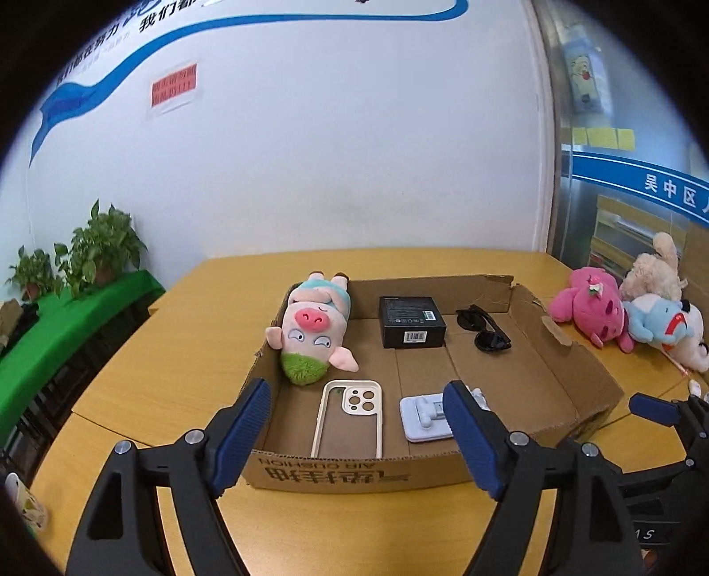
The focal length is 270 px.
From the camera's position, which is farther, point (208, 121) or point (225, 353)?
point (208, 121)

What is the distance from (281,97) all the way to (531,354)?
0.979 metres

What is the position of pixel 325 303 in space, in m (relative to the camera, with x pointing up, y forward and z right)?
(0.005, 0.394, -0.044)

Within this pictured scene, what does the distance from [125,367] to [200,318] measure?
0.213 metres

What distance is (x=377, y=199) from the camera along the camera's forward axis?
85.3 cm

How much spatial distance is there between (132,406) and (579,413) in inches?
26.84

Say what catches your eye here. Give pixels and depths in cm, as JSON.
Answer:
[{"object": "cream phone case", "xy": [349, 417], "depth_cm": 31.6}, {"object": "pig plush", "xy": [312, 330], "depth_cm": 34.2}, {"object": "black box", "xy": [410, 322], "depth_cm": 42.1}, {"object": "shallow cardboard tray", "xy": [359, 472], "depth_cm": 19.8}, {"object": "grey folding phone stand", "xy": [425, 419], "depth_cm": 28.1}]

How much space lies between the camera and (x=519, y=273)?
0.719 m

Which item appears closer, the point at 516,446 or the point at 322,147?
the point at 516,446

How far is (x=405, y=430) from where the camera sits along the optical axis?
0.283m

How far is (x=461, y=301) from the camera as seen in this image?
508 millimetres

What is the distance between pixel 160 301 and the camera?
0.636 m

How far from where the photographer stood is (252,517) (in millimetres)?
201

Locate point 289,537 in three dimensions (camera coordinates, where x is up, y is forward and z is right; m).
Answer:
(-0.221, 0.187, -0.064)

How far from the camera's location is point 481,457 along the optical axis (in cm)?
6.9

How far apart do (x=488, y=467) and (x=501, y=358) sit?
38.5cm

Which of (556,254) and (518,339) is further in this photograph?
(556,254)

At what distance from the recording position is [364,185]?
0.831 m
